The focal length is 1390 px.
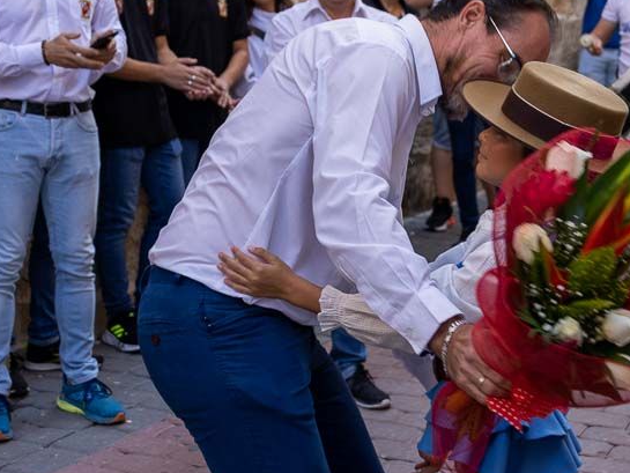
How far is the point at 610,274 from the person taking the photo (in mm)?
2232

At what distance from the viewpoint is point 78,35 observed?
5271mm

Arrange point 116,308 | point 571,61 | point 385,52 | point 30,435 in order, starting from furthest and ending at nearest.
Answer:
point 571,61
point 116,308
point 30,435
point 385,52

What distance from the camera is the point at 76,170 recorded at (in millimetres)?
5559

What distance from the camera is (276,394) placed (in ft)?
8.85

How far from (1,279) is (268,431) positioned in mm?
2835

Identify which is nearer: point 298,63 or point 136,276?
point 298,63

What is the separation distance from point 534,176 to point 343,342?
3394 millimetres

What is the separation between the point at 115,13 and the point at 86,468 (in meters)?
1.94

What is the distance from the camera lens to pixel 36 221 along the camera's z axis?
6.20 m

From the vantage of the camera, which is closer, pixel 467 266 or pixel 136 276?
pixel 467 266

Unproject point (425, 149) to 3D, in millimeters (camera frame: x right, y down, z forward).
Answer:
(811, -634, 10132)

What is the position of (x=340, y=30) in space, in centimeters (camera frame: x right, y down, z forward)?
(5, -39, 263)

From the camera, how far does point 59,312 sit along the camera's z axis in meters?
5.56

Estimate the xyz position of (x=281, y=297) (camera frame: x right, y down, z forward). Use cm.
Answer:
(-6, 11, 264)

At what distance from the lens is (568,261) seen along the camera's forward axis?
2241 mm

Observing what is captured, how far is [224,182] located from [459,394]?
0.63m

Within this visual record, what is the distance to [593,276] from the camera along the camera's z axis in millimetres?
2219

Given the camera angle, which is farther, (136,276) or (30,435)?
(136,276)

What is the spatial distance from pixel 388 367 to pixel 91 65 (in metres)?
2.03

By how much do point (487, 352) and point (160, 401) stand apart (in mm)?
3600

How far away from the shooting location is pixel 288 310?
8.96 feet

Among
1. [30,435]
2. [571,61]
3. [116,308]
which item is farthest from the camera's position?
[571,61]
